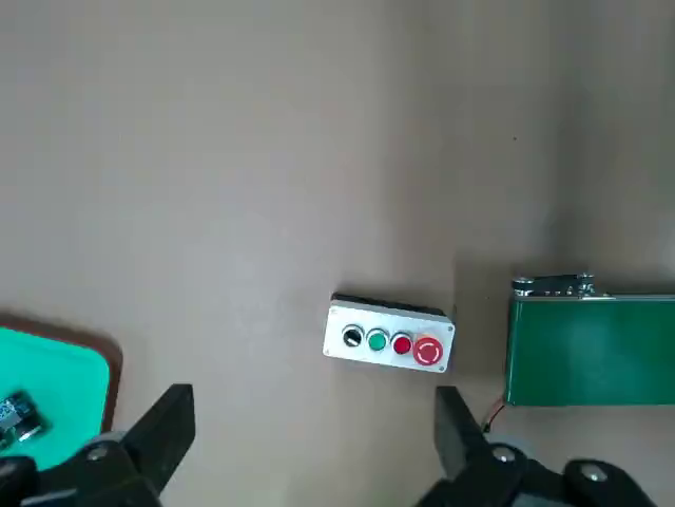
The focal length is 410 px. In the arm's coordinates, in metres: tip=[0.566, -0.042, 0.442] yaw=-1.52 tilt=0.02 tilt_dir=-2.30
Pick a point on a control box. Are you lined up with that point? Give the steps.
Control box: pixel (375, 332)
Spot straight below the gripper: (333, 250)
Offset right in the picture ≈ 0.056 m
Offset up in the picture ≈ -0.101 m
Picture right, in the arm's axes = (cos(yaw), sin(yaw)) = (cos(-1.52), sin(-1.52)) = (0.051, -0.999)
Picture up, in the arm's axes = (-sin(yaw), cos(yaw)) = (0.999, 0.051)
Move = offset right · picture right + offset up · picture up = 0.056 · (0.051, -0.999) + (-0.101) · (0.999, 0.051) = (-0.098, -0.061) m
Target = tip + move = (0.566, -0.042) + (-0.098, -0.061) = (0.468, -0.103) m
Distance to move = √((-0.098)² + (-0.061)²) = 0.115 m
Lined up (within 0.02 m)? 0.115 ≥ 0.02, so no
